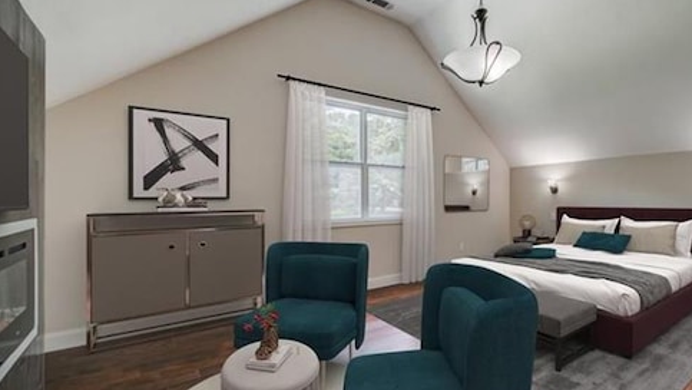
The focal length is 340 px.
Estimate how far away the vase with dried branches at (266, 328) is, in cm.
152.3
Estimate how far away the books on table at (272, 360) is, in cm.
144.9
